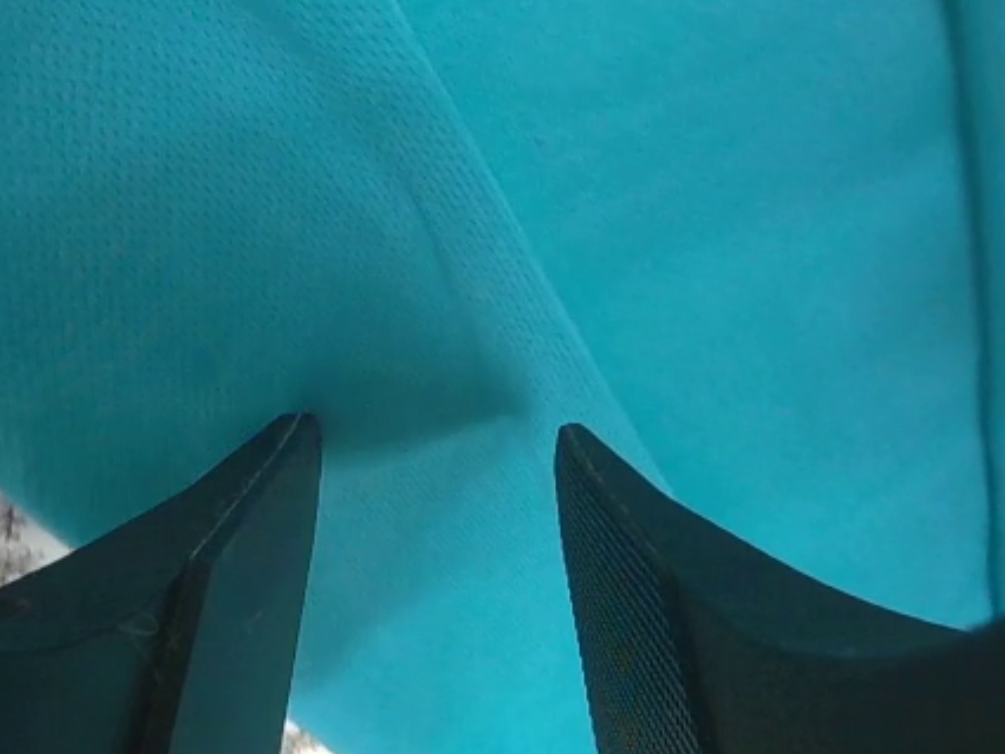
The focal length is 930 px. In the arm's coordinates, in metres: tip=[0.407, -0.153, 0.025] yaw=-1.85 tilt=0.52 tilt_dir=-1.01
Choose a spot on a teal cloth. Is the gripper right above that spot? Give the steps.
Teal cloth: pixel (736, 114)
Going straight down, the gripper lands at: (414, 418)
Error right in the image ≈ 0.057 m
Error up in the image ≈ 0.045 m
Image right, in the arm's axes = (cos(yaw), sin(yaw)) = (cos(-1.85), sin(-1.85)) = (-0.276, -0.961)
Image up, in the arm's axes = (-sin(yaw), cos(yaw)) = (0.961, -0.276)
Move = error right * image right + error up * image up = 0.057 * (-0.276, -0.961) + 0.045 * (0.961, -0.276) = (0.028, -0.067) m
Goal = tip + move = (0.407, -0.153) + (0.028, -0.067) = (0.435, -0.220) m
Distance to move = sqrt(0.028^2 + (-0.067)^2) = 0.073 m
Lined up (within 0.02 m)? 0.073 >= 0.02, so no
